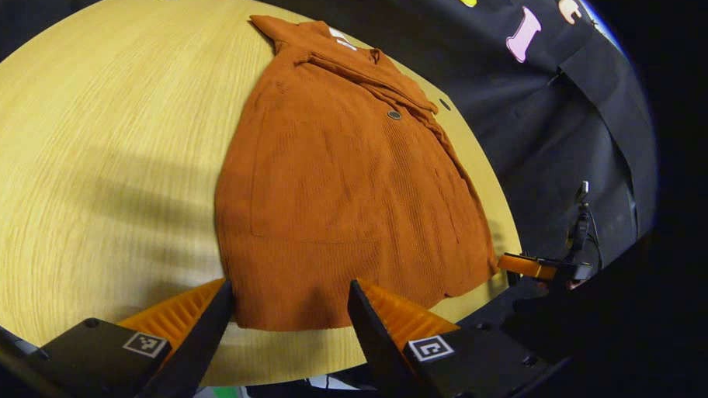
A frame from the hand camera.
distance camera the dark button at column 395, row 114
A) 3.59m B) 1.67m C) 0.78m D) 0.36m
Answer: D
Which one is less deep in the scene, the spot at pixel column 410, row 130 or the garment at column 339, row 189?
A) the spot at pixel column 410, row 130 B) the garment at column 339, row 189
Answer: B
For my depth test, please say which of the spot at pixel column 314, row 169 and the spot at pixel column 408, row 120 is the farther object.
A) the spot at pixel column 408, row 120 B) the spot at pixel column 314, row 169
Answer: A
Range to the spot at pixel column 336, row 44?
A) 0.06m B) 0.11m C) 0.20m D) 0.37m
Answer: D
Could you figure out which of the spot at pixel column 162, row 78 and the spot at pixel column 180, row 356 is farther away?
A) the spot at pixel column 180, row 356 B) the spot at pixel column 162, row 78
Answer: B
How far back from the lens is the spot at pixel column 255, row 298?
A) 0.14m B) 0.09m
Answer: A
